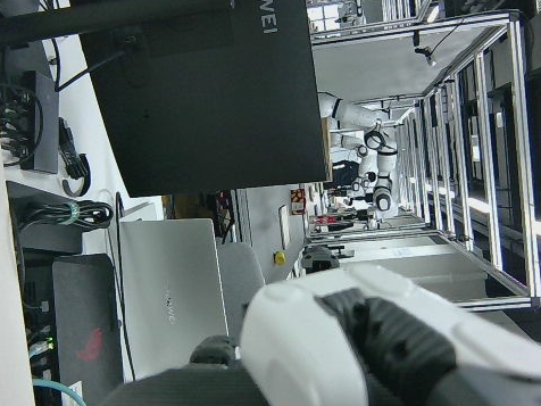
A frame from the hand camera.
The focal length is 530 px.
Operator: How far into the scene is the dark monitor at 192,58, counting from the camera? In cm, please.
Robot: 74.3 cm
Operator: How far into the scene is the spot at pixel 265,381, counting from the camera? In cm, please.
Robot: 9.6 cm
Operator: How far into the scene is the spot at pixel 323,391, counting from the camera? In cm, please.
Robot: 8.0 cm
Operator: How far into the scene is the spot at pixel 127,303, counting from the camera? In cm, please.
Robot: 90.0 cm
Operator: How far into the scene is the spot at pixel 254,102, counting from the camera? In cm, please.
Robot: 74.7 cm
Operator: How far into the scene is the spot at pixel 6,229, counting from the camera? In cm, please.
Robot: 57.8 cm
